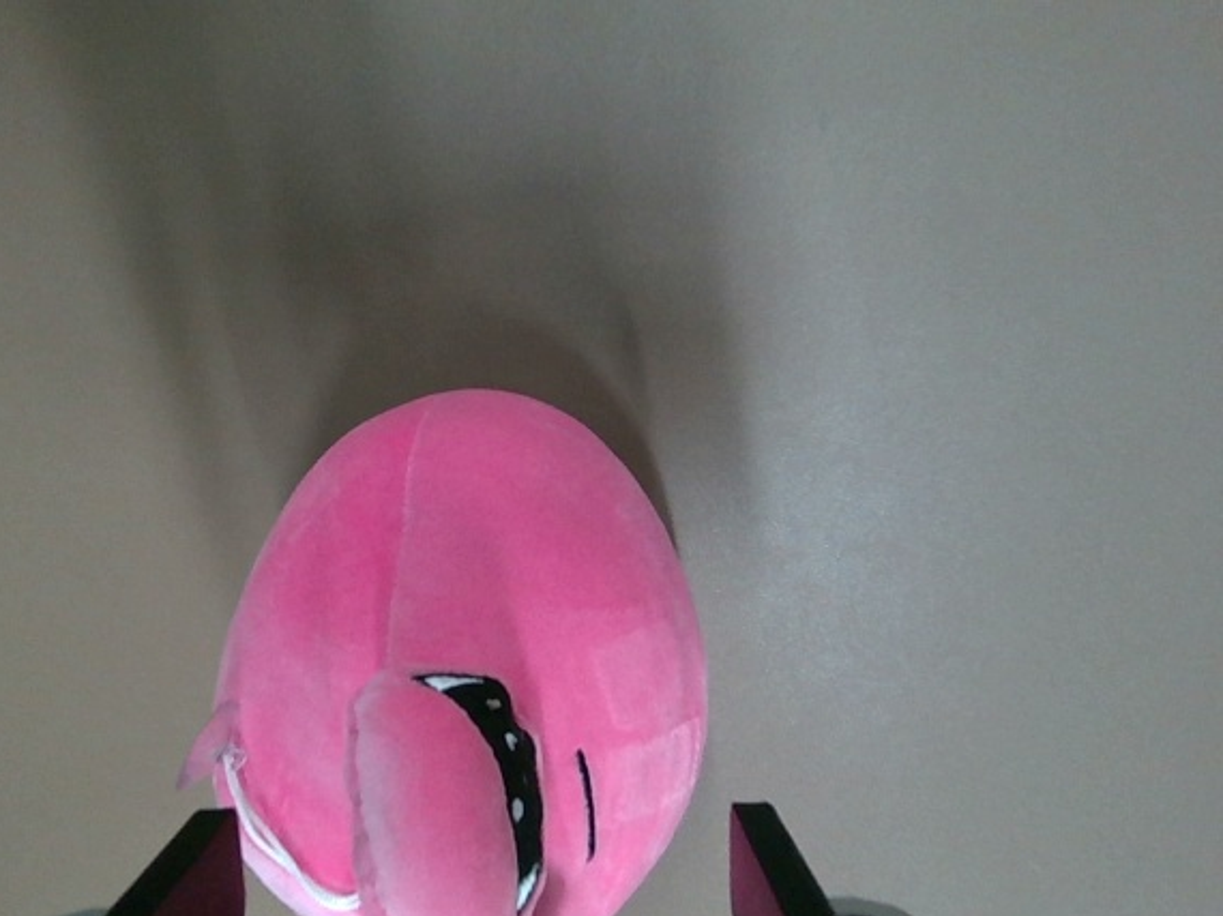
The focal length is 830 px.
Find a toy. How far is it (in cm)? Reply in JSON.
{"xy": [453, 739], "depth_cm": 15.6}
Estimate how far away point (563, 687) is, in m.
0.208
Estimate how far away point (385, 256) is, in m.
0.319
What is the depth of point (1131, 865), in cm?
30.9
